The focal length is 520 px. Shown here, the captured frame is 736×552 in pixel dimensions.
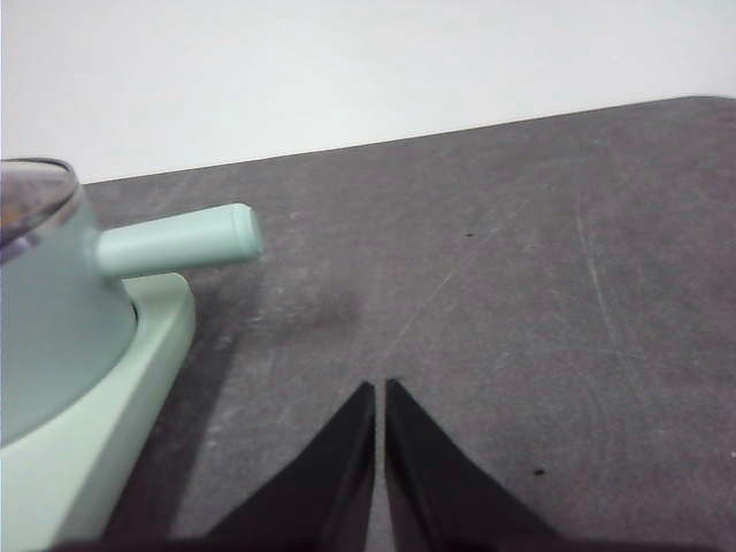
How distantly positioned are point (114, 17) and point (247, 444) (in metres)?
0.598

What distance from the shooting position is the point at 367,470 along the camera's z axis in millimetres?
103

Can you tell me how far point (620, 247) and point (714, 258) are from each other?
0.064m

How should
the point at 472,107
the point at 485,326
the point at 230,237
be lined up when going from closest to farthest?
the point at 230,237, the point at 485,326, the point at 472,107

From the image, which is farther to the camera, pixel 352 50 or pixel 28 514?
pixel 352 50

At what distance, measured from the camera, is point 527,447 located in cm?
26.8

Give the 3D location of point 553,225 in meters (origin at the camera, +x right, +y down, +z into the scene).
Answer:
(0.156, -0.043, 0.460)

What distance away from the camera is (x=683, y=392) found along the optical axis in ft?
0.935

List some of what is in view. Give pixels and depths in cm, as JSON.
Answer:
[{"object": "pot", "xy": [46, 312], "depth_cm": 24.0}]

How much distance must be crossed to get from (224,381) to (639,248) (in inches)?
12.86

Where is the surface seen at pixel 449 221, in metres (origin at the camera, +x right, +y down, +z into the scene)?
(0.068, -0.051, 0.494)

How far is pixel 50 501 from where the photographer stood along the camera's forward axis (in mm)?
210

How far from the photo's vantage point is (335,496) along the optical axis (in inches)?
2.98

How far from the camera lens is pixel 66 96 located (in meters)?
0.690

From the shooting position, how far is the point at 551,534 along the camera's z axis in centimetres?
6.8

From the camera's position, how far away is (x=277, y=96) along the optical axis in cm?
69.4

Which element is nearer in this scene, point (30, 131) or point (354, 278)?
point (354, 278)

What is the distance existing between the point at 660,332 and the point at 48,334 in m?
0.341
